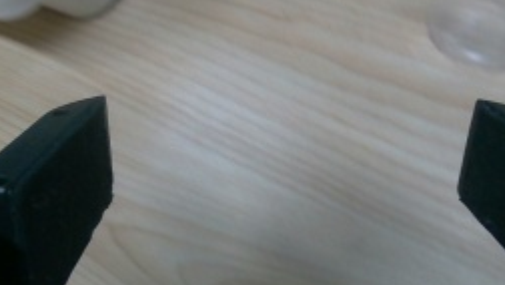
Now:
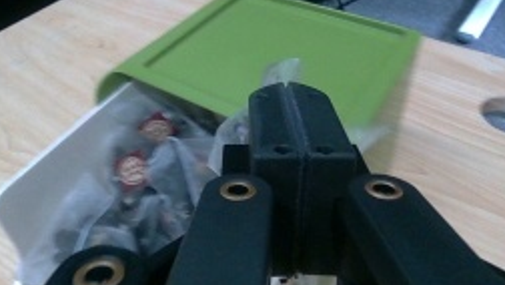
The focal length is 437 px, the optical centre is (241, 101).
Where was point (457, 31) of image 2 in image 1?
out of view
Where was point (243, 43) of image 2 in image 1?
out of view
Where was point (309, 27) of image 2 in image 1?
out of view
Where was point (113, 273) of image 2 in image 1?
on the gripper
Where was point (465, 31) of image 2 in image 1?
out of view
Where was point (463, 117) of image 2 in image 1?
out of view
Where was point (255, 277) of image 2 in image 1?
on the gripper
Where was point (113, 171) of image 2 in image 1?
out of view
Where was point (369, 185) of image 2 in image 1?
on the gripper
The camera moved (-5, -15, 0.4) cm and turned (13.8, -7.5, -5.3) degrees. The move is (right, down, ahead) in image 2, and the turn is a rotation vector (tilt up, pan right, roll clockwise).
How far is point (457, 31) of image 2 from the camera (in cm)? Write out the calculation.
In image 1: out of view, so can't triangulate
Depth ≈ 143.5 cm
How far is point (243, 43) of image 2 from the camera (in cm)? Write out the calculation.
In image 1: out of view, so can't triangulate
Depth ≈ 26.7 cm
